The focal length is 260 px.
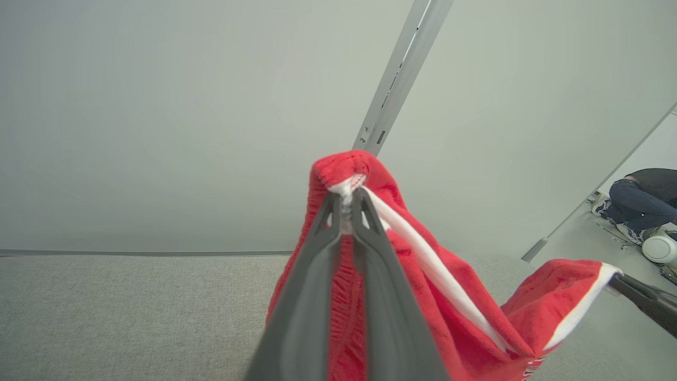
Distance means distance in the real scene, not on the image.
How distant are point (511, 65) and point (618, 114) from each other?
0.60m

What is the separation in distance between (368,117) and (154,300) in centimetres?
49.6

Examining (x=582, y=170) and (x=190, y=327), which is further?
(x=582, y=170)

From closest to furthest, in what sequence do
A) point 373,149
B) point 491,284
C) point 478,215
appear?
1. point 491,284
2. point 373,149
3. point 478,215

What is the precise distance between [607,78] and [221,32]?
3.443 feet

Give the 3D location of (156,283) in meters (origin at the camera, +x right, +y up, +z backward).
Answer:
(-0.214, -0.119, -0.296)

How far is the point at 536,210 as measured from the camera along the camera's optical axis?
1047 millimetres

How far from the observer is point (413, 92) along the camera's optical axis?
0.58 metres

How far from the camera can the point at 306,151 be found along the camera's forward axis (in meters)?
0.58

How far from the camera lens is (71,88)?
1.276ft

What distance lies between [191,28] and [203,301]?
0.40 meters

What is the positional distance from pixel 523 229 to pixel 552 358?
0.82 meters

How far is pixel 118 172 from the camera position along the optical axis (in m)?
0.49

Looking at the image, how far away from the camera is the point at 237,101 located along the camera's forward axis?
0.48m

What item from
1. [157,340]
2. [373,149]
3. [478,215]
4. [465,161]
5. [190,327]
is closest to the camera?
[157,340]

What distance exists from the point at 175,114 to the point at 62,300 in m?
0.33

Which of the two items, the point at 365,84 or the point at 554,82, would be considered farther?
the point at 554,82

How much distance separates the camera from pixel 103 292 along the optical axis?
0.26 meters

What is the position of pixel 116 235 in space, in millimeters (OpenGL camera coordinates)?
(-499, -119, -559)

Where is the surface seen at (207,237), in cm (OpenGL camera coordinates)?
(-32.9, -13.6, -63.9)

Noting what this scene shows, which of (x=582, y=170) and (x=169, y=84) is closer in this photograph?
(x=169, y=84)

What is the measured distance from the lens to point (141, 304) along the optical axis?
0.27 metres

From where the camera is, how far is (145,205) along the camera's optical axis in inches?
21.39
